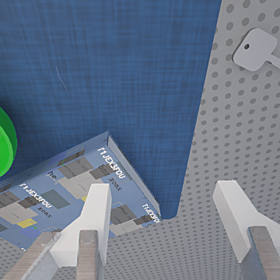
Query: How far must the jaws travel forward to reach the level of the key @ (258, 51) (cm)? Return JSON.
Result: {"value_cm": 10.8}
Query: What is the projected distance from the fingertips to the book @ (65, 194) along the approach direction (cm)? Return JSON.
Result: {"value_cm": 7.6}
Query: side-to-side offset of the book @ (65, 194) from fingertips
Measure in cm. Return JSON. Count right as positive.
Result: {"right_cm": -8.8}
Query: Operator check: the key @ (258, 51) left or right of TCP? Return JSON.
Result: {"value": "right"}
